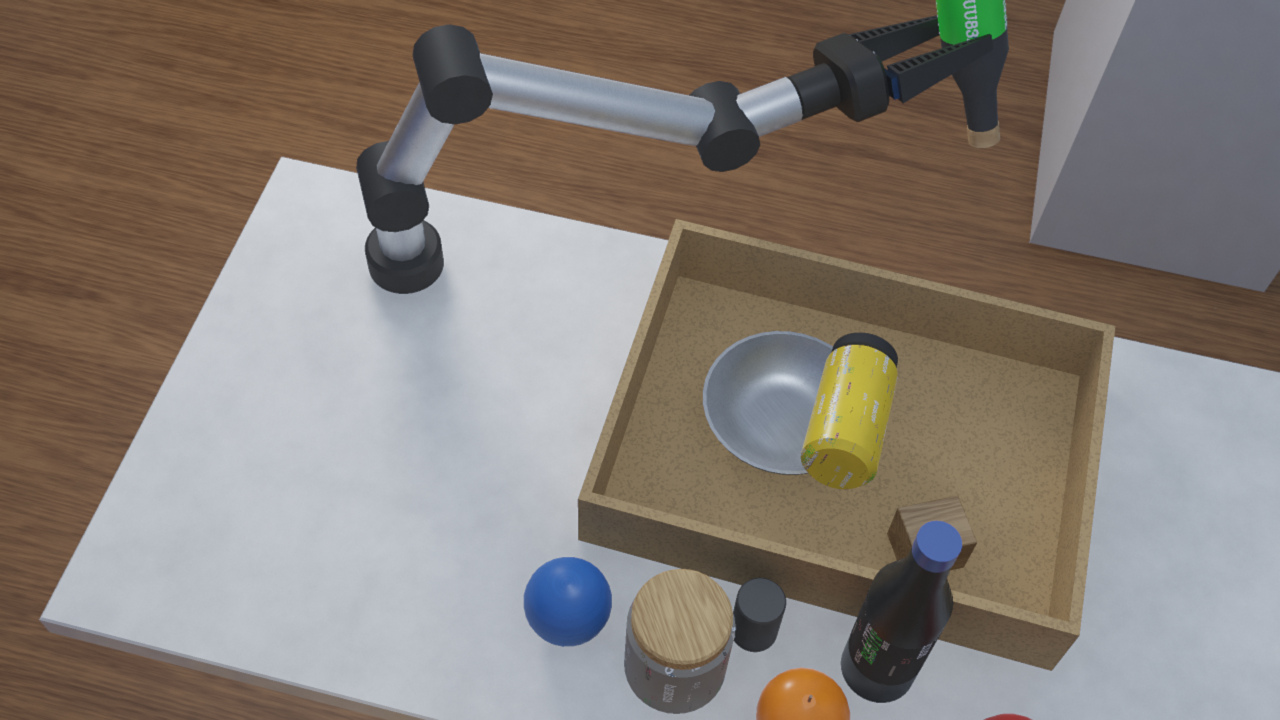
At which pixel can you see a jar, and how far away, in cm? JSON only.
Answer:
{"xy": [851, 412], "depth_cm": 110.8}

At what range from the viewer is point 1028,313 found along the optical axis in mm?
1214

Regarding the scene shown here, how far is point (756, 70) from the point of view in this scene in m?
2.622

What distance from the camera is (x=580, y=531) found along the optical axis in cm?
114.6

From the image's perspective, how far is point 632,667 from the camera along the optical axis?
1.048 metres

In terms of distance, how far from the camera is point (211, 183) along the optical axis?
2.425m

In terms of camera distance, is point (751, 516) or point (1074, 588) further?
point (751, 516)

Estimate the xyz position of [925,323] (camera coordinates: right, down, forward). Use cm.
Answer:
(26.2, -3.4, 126.6)

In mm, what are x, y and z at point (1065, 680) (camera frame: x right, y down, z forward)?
(342, 258, 1107)

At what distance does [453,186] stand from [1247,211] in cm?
133.0

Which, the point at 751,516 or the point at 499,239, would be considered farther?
the point at 499,239

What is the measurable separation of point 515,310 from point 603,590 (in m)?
0.323

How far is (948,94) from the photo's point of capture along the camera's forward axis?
2.604 m

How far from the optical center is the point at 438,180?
244.6 centimetres

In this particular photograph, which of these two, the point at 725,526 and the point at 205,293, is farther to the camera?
the point at 205,293

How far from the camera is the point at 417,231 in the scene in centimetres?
125.2

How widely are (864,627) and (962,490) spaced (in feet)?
0.747

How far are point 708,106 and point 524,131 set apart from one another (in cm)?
135.4
